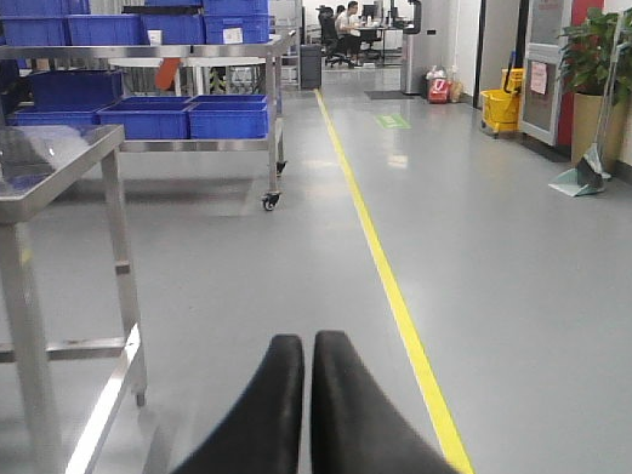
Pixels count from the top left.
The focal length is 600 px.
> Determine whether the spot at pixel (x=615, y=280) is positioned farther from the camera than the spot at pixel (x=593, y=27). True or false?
false
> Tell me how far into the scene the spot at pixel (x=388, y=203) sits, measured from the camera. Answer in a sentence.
I'd estimate 3.32 m.
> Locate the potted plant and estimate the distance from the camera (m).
(x=604, y=57), 3.46 m
